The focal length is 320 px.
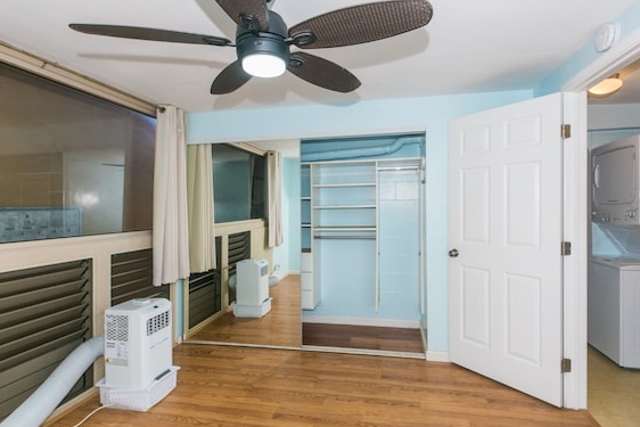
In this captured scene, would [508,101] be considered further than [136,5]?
Yes

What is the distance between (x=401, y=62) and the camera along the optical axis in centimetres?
206

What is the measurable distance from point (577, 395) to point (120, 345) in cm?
301

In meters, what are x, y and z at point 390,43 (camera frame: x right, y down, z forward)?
(0.42, -1.01, 1.84)

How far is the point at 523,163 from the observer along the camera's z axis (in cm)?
217

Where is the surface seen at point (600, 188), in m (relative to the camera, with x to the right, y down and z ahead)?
(2.61, -0.24, 2.87)

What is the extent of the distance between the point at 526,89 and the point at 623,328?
6.71 ft

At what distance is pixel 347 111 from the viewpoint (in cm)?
286

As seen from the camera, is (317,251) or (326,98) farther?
(317,251)

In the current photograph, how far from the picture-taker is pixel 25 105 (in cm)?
200

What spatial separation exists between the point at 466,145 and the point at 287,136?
5.14ft

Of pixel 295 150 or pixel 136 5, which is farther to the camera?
pixel 295 150

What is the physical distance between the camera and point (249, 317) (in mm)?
3720

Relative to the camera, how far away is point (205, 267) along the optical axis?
3407mm

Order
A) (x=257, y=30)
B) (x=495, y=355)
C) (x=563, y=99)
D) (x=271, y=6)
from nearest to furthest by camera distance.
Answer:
1. (x=257, y=30)
2. (x=271, y=6)
3. (x=563, y=99)
4. (x=495, y=355)

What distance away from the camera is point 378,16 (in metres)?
0.98

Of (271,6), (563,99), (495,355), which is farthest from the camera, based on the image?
(495,355)

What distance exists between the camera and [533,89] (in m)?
2.55

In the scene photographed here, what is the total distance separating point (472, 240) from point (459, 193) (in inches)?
15.7

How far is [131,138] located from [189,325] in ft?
6.22

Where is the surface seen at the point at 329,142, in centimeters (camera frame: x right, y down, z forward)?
(12, -82, 364)

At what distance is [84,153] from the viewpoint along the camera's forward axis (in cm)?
239

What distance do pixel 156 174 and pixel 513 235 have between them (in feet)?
9.60
